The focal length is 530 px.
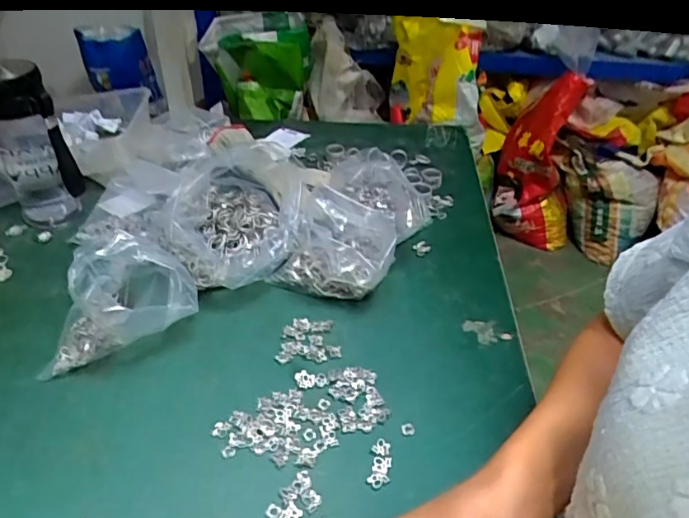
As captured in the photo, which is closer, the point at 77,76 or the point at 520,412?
the point at 520,412

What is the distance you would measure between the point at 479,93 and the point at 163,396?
1.470 metres

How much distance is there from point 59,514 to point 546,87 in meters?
1.897

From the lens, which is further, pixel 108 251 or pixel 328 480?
pixel 108 251

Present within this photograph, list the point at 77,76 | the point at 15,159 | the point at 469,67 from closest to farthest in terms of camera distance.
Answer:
1. the point at 15,159
2. the point at 469,67
3. the point at 77,76

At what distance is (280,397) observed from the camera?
1.508 feet

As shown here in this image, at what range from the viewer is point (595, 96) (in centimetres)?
176.0

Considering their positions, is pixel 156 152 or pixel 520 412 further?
pixel 156 152

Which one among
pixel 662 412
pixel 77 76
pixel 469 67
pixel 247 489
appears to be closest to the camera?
pixel 662 412

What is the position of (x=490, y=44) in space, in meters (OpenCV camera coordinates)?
(0.435, -0.636, 1.590)

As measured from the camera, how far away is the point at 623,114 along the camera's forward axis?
1.789 m

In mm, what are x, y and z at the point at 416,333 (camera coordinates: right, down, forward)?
(71, 73, 525)

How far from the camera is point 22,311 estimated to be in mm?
544

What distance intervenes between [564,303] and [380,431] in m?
1.380

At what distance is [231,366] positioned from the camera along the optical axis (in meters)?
0.489

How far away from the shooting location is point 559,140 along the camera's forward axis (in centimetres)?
170.8

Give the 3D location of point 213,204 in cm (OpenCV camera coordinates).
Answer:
(-14.5, -6.1, 59.3)

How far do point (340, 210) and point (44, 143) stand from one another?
1.151ft

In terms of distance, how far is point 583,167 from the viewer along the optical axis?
5.719ft

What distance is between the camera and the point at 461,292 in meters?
0.570

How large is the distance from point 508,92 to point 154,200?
141.1 centimetres

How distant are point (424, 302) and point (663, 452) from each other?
0.352 meters

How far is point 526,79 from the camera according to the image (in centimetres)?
178.6
